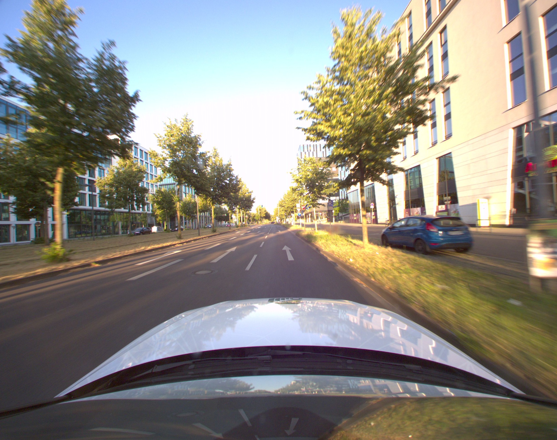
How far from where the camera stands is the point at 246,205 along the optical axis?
46.0 meters

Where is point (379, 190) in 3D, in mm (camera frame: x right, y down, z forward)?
(15275, -4327, 32742)

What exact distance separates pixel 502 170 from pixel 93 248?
29937mm

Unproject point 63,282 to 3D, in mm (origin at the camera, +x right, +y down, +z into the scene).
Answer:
(-5984, 1709, 5695)

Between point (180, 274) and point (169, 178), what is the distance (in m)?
15.3

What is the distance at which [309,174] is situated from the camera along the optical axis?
18.5m

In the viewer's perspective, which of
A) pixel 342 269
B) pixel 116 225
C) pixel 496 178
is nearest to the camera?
pixel 342 269

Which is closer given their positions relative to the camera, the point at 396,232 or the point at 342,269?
the point at 342,269

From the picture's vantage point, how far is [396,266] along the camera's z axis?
18.0 ft

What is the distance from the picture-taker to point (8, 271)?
22.5 feet

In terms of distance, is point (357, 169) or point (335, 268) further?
point (357, 169)

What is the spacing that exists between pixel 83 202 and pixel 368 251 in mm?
62838

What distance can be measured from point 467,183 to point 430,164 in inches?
194

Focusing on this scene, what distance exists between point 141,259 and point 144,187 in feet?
80.6

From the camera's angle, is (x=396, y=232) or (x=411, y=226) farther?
(x=396, y=232)

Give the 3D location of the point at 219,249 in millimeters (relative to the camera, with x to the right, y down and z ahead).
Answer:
(-3555, 1703, 11757)

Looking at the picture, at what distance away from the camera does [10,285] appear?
5.39 meters

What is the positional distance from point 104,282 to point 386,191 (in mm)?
32934

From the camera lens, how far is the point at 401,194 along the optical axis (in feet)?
89.3

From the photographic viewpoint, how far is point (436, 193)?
21381 millimetres

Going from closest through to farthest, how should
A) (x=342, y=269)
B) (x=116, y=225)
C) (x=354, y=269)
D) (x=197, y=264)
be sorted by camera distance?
(x=354, y=269), (x=342, y=269), (x=197, y=264), (x=116, y=225)

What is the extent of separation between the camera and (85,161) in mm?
8317

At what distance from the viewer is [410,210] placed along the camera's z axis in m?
25.7
